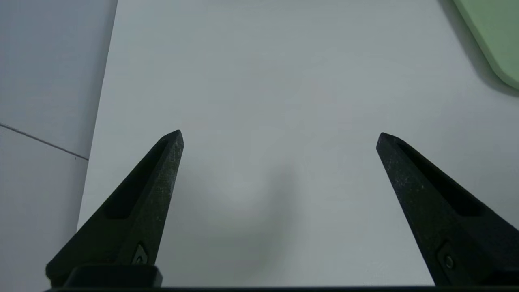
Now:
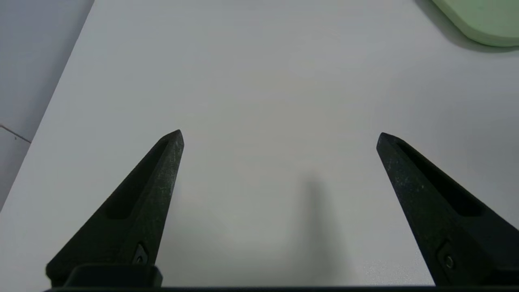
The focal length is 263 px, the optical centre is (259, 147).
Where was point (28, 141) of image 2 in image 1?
[86, 158]
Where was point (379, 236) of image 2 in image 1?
[393, 274]
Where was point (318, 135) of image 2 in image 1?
[346, 176]
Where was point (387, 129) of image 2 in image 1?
hidden
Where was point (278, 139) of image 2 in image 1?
[310, 177]
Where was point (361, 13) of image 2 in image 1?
[394, 35]
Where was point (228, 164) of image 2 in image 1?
[267, 198]
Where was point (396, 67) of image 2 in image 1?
[424, 107]
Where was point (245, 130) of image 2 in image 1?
[280, 165]
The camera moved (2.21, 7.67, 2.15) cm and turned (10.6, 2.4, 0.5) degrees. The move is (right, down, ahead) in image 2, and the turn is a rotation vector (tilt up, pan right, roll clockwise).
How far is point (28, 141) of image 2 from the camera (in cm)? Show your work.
Match in image 1: (86, 158)
Lens distortion: small
Without the rotation = (86, 158) rotated by (-10.6, -2.4, -0.5) degrees = (65, 210)
Shift in y = 210 − 141 = 69 px
Pixels from centre = 210 − 147 = 63 px
Depth = (focal length × move down − pixels from centre × move ahead) ÷ shift = (263 × 7.67 − 63 × 2.15) ÷ 69 = (2017.21 − 135.45) ÷ 69 = 1881.76 ÷ 69 = 27.3 cm
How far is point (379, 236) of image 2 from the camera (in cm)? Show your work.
Match in image 1: (393, 274)
Lens distortion: small
Without the rotation = (393, 274) rotated by (-10.6, -2.4, -0.5) degrees = (395, 336)
Shift in y = 336 − 236 = 100 px
Pixels from centre = 336 − 147 = 189 px
Depth = (focal length × move down − pixels from centre × move ahead) ÷ shift = (263 × 7.67 − 189 × 2.15) ÷ 100 = (2017.21 − 406.35) ÷ 100 = 1610.86 ÷ 100 = 16.1 cm
